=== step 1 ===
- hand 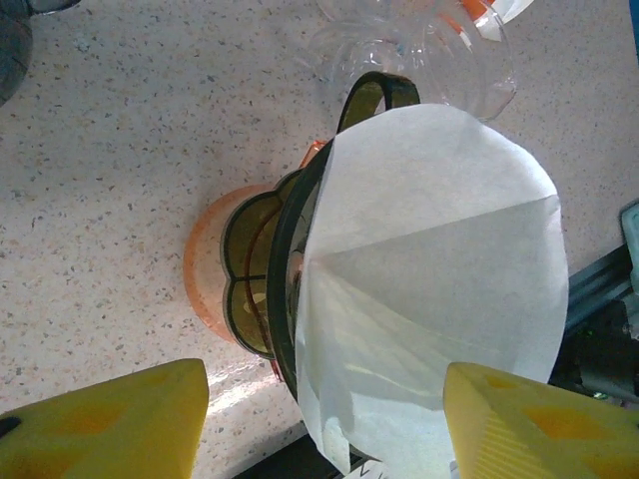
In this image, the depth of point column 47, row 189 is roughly 20.9 cm.
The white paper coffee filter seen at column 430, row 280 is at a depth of 11.8 cm.
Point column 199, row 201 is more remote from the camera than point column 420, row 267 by 13.0 cm.
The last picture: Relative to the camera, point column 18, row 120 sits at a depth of 20.3 cm.
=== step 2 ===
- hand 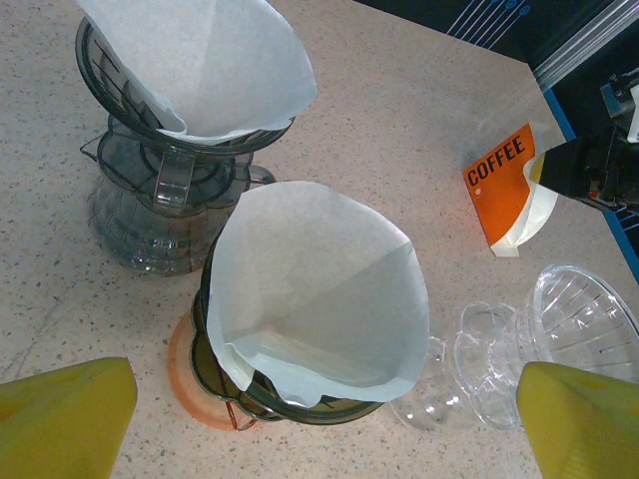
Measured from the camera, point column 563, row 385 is 7.7 cm away.
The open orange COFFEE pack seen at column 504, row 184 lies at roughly 47.6 cm from the camera.
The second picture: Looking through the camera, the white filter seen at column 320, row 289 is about 21.5 cm away.
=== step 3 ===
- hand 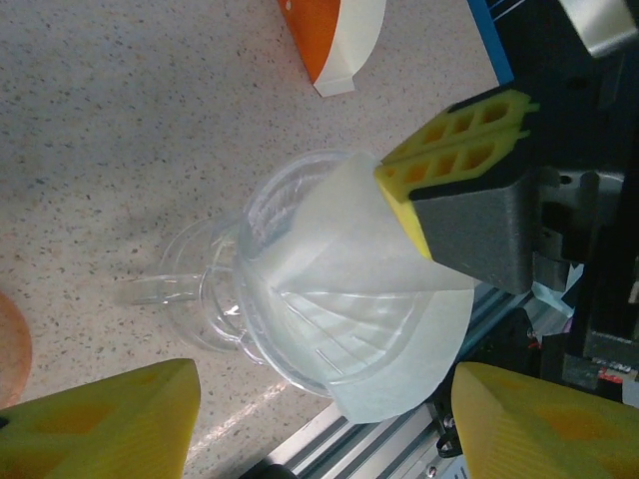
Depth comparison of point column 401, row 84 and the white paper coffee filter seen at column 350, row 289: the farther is point column 401, row 84.
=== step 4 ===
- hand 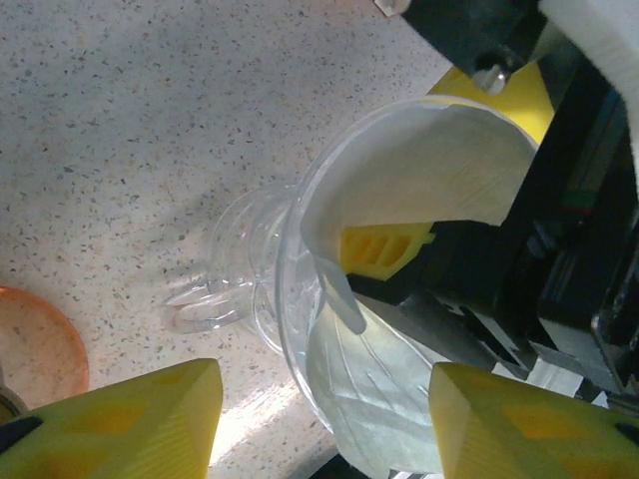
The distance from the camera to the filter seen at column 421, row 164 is 11.7 cm.
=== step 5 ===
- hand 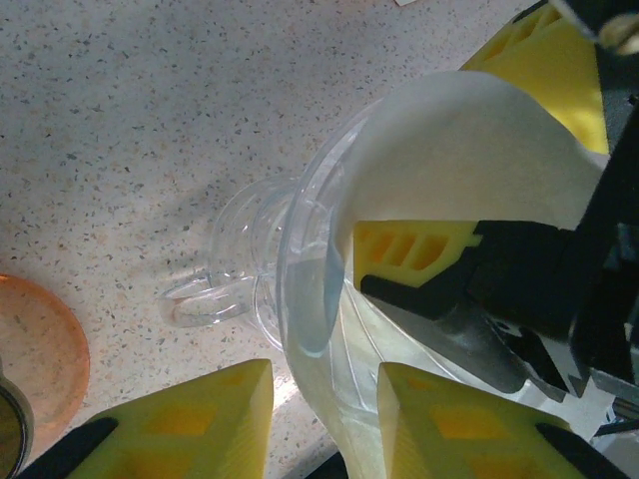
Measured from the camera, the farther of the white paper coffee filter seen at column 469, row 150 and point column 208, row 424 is the white paper coffee filter seen at column 469, row 150.
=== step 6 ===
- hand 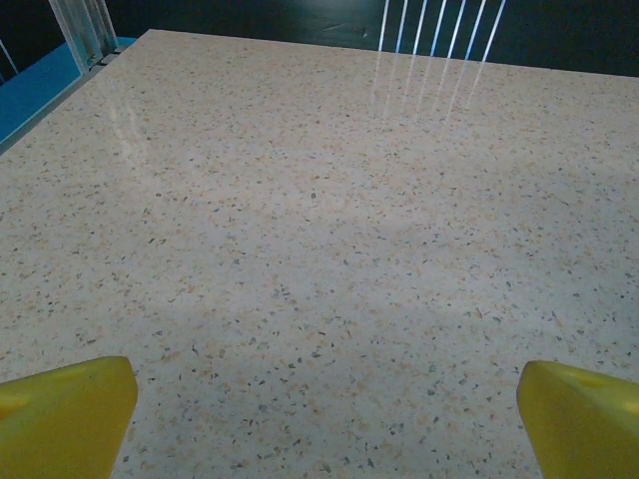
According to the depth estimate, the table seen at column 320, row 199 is 25.1 cm from the camera.
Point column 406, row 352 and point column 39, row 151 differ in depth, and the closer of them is point column 406, row 352.
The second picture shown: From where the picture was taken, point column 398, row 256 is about 19.1 cm away.
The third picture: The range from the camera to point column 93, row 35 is 28.8 cm.
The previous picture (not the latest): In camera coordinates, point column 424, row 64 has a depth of 30.5 cm.
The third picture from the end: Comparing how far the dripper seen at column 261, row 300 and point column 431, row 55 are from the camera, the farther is point column 431, row 55.
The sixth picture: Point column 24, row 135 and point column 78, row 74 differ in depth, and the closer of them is point column 24, row 135.
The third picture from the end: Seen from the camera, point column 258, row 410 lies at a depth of 26.0 cm.
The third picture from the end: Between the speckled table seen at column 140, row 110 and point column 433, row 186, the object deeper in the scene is the speckled table seen at column 140, row 110.
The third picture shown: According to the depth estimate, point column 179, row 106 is 31.4 cm from the camera.
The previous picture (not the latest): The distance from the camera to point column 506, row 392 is 11.4 cm.
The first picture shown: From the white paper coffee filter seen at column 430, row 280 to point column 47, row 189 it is 20.7 cm.
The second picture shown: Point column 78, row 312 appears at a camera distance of 27.4 cm.
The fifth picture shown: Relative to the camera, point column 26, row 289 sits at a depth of 20.8 cm.
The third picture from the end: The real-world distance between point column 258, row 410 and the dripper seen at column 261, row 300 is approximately 7.4 cm.
